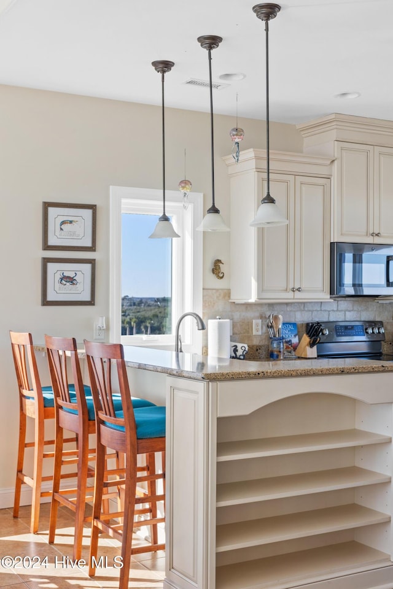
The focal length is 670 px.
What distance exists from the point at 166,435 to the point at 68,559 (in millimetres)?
1038

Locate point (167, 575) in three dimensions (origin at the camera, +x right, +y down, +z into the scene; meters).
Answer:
(-0.12, 1.17, 2.79)

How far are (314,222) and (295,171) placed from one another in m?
0.40

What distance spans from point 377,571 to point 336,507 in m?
0.32

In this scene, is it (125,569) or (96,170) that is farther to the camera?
(96,170)

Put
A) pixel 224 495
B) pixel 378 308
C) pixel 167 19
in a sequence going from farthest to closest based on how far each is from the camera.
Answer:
pixel 378 308
pixel 167 19
pixel 224 495

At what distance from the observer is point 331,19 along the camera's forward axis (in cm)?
319

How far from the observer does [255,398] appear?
2646mm

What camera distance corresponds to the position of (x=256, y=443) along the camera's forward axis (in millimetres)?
2848

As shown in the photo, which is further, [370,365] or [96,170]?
[96,170]

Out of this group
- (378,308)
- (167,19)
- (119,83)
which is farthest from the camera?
(378,308)

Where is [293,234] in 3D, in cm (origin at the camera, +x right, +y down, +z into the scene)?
(70, -43, 478)

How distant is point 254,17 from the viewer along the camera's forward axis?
3150 mm

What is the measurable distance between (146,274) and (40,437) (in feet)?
4.91

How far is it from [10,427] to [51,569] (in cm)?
124

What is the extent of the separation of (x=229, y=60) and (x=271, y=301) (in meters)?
1.70

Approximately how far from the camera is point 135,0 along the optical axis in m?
2.99

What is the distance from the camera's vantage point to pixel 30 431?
171 inches

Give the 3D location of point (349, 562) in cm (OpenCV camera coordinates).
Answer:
(67, 117, 291)

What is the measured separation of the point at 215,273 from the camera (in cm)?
487

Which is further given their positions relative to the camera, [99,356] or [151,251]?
[151,251]

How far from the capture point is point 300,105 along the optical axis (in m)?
4.64

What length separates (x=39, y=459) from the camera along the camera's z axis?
12.4ft
